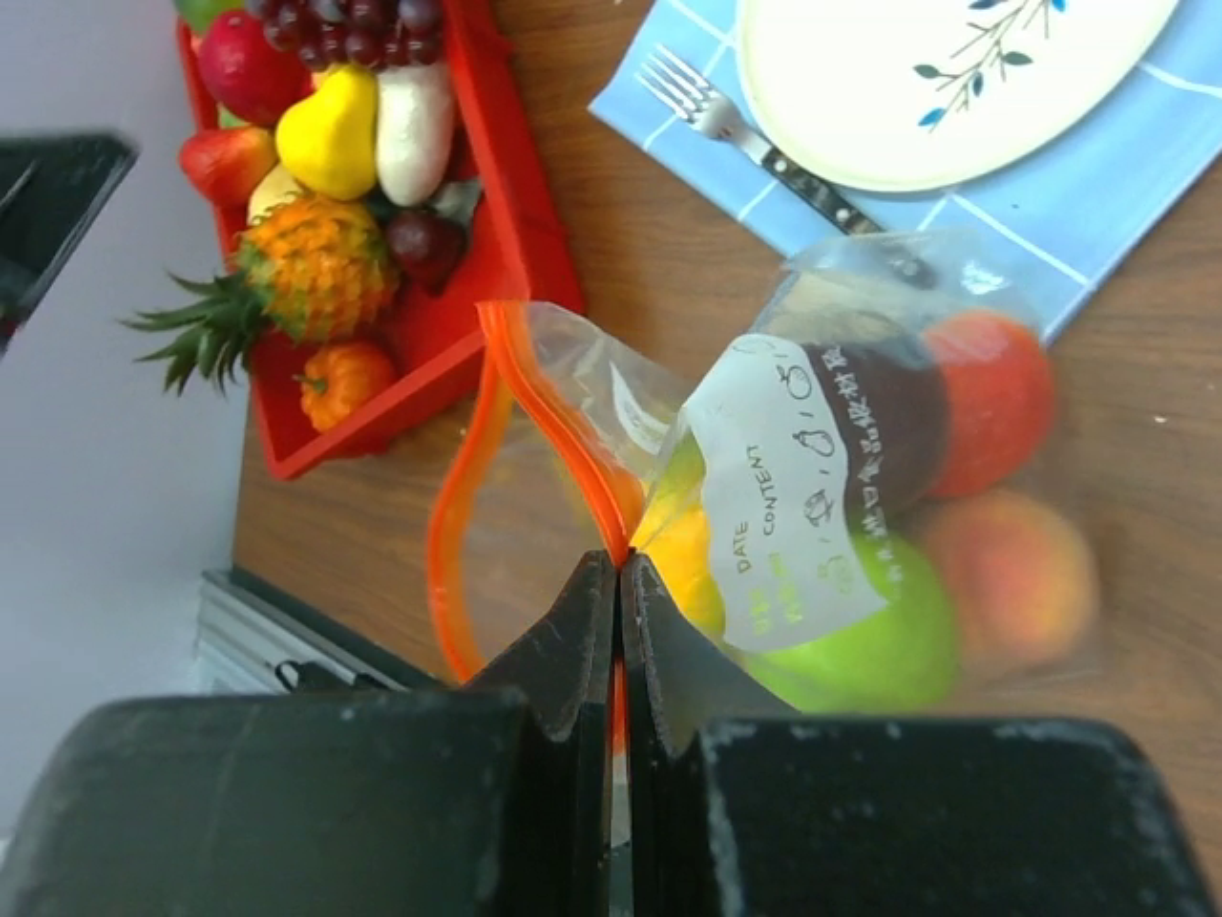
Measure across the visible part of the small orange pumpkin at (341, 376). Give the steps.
Real span ≈ 7.5 cm
Opposite edges: (303, 406), (379, 349)
Apparent span = √((379 − 303)² + (406 − 349)²) = 95 px
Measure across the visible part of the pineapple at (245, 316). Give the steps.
Real span ≈ 18.3 cm
Opposite edges: (167, 370), (378, 228)
Apparent span = √((378 − 167)² + (370 − 228)²) = 254 px
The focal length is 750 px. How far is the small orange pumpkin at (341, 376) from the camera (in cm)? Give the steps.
Depth = focal length × real span ÷ apparent span = 750 × 7.5 ÷ 95 = 59.2 cm
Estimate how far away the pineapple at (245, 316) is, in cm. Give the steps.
Depth = focal length × real span ÷ apparent span = 750 × 18.3 ÷ 254 = 54.0 cm
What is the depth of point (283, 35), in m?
0.476
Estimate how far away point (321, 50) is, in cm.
47.1
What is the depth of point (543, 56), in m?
0.511
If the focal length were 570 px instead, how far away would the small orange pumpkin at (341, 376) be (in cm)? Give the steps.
Depth = focal length × real span ÷ apparent span = 570 × 7.5 ÷ 95 = 45.0 cm
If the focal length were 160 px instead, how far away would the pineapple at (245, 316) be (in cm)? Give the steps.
Depth = focal length × real span ÷ apparent span = 160 × 18.3 ÷ 254 = 11.5 cm
